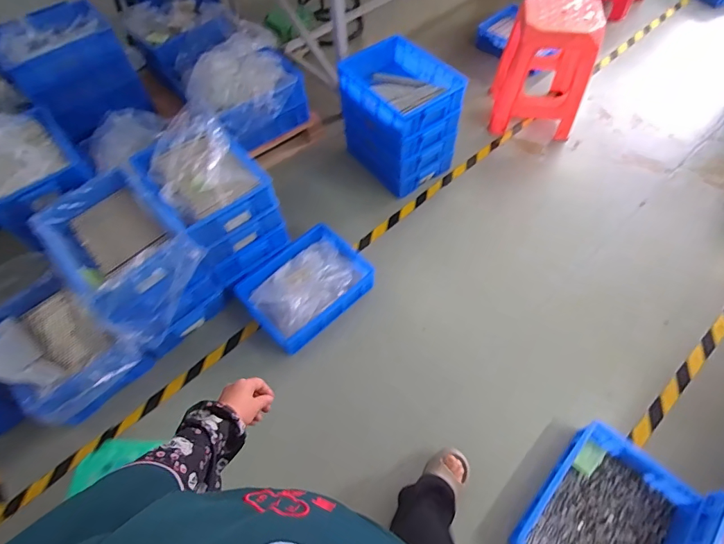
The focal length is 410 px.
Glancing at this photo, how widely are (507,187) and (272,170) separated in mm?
971

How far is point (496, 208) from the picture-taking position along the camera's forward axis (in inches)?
63.80

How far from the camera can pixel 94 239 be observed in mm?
1250

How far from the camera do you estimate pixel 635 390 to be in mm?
1228

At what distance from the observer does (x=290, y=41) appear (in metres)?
2.016

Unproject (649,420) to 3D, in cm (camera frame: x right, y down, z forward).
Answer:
(83.7, 43.3, 118.4)

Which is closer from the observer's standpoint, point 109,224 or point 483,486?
point 483,486

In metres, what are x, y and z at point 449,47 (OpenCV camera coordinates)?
(0.461, -1.188, 2.152)

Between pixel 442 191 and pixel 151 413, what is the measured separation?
1331mm

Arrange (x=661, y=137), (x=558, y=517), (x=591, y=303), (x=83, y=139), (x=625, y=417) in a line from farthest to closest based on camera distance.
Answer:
(x=661, y=137) > (x=83, y=139) > (x=591, y=303) > (x=625, y=417) > (x=558, y=517)

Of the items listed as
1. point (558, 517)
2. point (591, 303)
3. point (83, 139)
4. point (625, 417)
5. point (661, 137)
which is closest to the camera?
point (558, 517)

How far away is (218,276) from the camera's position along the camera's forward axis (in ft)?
4.390

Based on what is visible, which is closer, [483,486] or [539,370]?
[483,486]

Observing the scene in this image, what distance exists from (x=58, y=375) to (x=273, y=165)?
1.011m

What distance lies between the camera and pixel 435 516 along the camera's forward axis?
2.960 feet

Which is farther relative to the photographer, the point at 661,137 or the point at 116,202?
the point at 661,137

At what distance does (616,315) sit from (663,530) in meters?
0.614

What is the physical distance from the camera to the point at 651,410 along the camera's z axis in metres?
1.199

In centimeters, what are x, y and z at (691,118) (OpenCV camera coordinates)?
(147.0, -68.5, 181.2)

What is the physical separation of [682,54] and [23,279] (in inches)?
121.59

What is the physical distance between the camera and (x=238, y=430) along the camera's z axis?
532 mm

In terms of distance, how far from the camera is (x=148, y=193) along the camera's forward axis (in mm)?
1210

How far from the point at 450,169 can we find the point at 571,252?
23.20 inches
